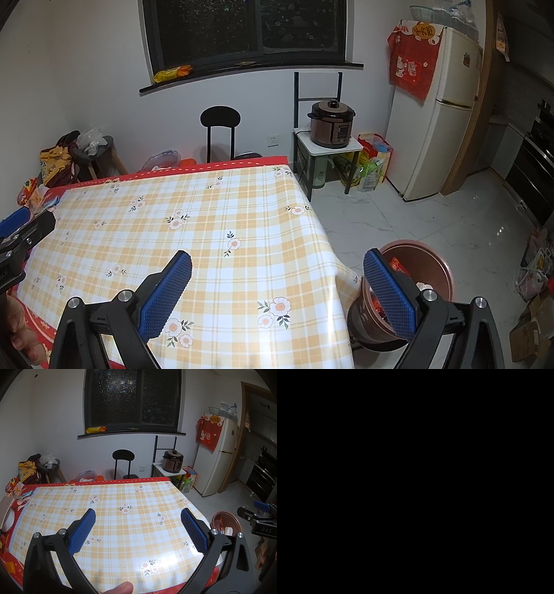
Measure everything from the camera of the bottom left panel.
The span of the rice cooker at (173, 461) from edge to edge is 10.5 inches.
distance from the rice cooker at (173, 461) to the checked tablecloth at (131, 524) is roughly 42.1 inches
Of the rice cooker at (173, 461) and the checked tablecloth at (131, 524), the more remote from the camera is the rice cooker.
